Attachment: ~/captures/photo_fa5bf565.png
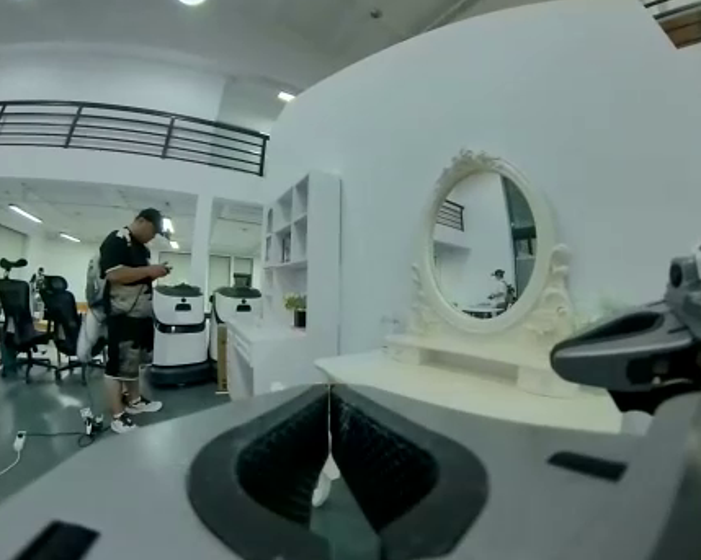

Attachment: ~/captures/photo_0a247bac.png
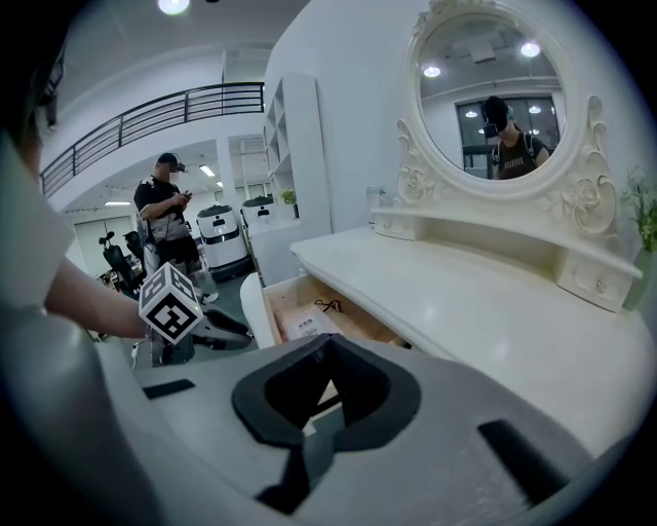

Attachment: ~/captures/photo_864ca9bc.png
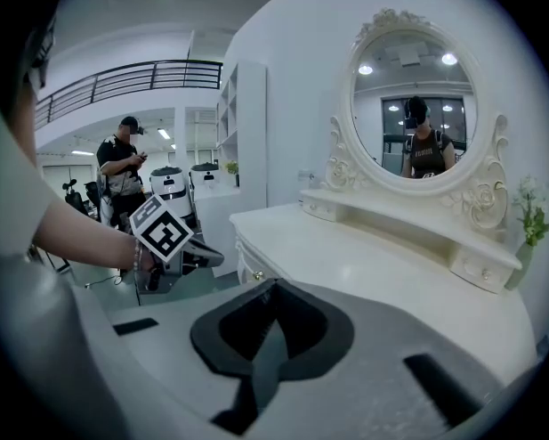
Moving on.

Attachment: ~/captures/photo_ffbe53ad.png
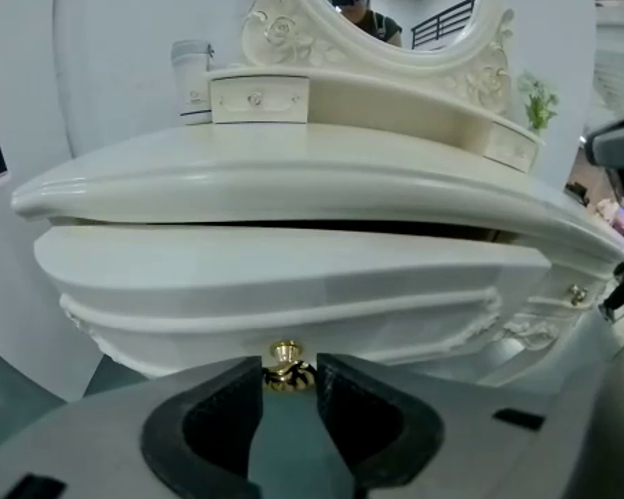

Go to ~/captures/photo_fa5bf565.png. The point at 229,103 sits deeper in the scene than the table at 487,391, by 9.4 feet.
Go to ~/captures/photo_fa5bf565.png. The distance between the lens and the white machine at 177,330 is 7.0 feet.
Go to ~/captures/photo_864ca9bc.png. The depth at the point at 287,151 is 2.7 feet.
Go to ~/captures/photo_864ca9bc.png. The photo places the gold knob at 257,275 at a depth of 1.3 feet.
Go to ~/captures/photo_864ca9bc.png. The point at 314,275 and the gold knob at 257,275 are 0.7 feet apart.
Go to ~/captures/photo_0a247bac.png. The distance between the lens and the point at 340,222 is 3.5 feet.
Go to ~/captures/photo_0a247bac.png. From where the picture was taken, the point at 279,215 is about 5.5 feet away.
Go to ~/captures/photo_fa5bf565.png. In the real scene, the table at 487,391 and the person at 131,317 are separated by 6.5 feet, point to point.
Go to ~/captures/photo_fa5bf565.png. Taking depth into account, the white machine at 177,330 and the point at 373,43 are 19.1 feet apart.
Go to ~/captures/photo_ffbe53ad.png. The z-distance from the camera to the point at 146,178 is 0.3 feet.
